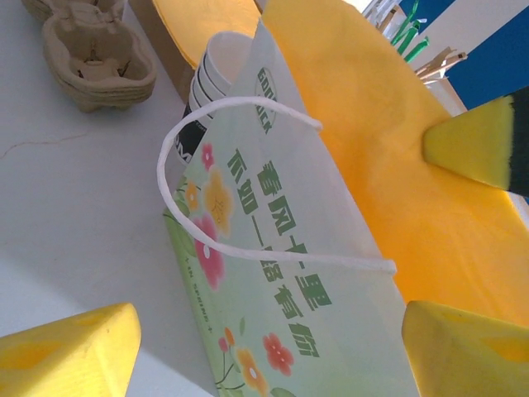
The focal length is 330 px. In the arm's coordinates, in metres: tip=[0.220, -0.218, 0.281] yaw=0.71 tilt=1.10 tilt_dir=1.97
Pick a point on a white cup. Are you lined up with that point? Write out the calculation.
White cup: at (228, 47)
Spot straight below the gripper: (120, 375)
Gap right in the image ≈ 0.015 m
Gap up in the image ≈ 0.276 m
Image right, in the arm's axes = (cos(yaw), sin(yaw)) = (cos(0.71), sin(0.71)) = (0.758, 0.652)
Image up, in the arm's axes = (-sin(yaw), cos(yaw)) = (-0.652, 0.758)
Move = gap right × image right + gap up × image up = 0.015 × (0.758, 0.652) + 0.276 × (-0.652, 0.758) = (-0.169, 0.219) m
Target = tip + move = (0.220, -0.218) + (-0.169, 0.219) = (0.051, 0.001) m
Length of the move = √((-0.169)² + 0.219²) = 0.277 m
Lined up (within 0.02 m)? 0.277 ≥ 0.02, so no
